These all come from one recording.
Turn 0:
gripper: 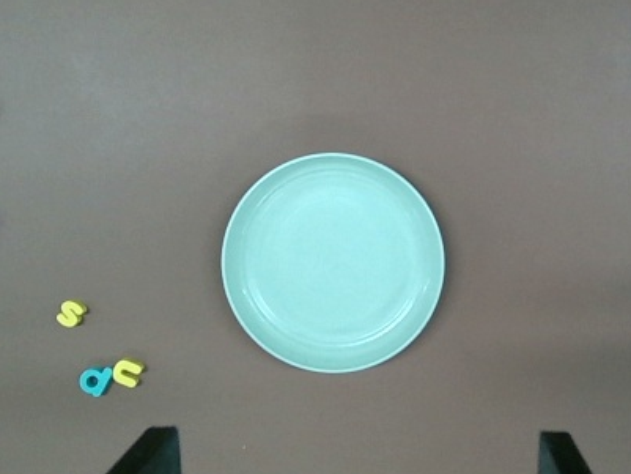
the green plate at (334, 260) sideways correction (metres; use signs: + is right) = -0.051
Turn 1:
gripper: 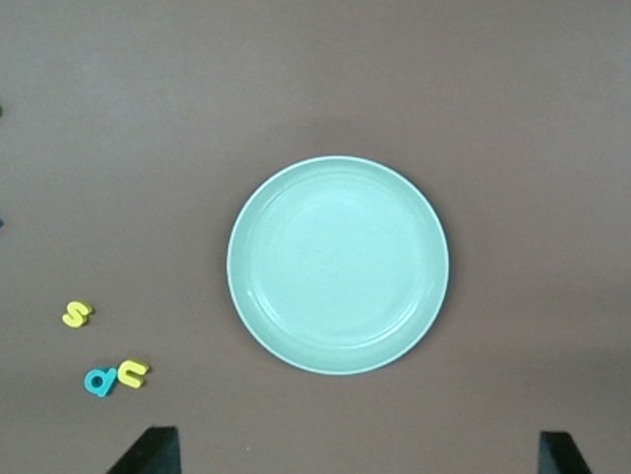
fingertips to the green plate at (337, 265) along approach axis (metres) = 0.403
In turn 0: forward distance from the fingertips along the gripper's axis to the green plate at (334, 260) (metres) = 0.401
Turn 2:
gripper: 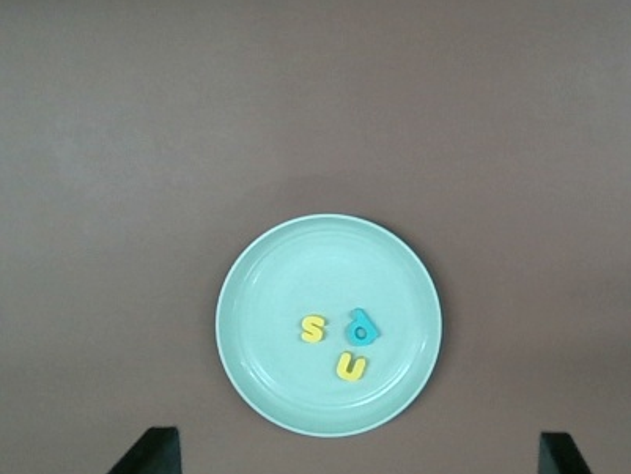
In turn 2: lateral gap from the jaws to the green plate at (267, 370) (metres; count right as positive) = -0.111
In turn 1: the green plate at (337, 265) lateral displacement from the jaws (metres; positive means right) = -0.048
